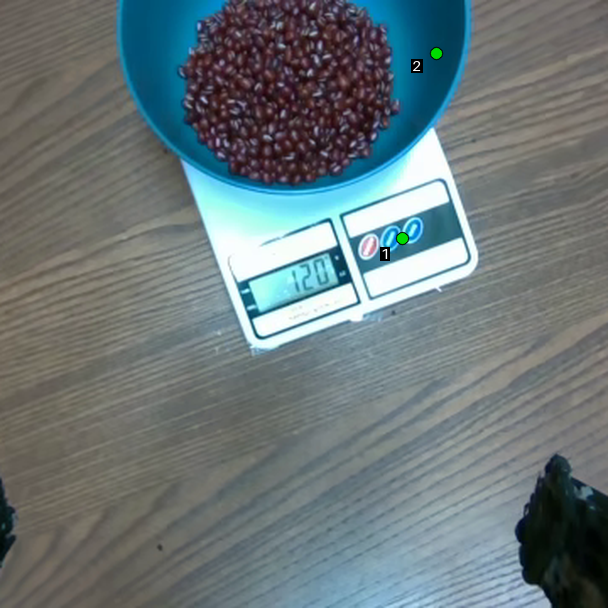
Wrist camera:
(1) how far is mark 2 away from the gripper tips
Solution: approx. 26.7 cm
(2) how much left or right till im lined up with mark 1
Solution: right: 7.7 cm
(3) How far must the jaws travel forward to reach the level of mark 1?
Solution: approx. 25.1 cm
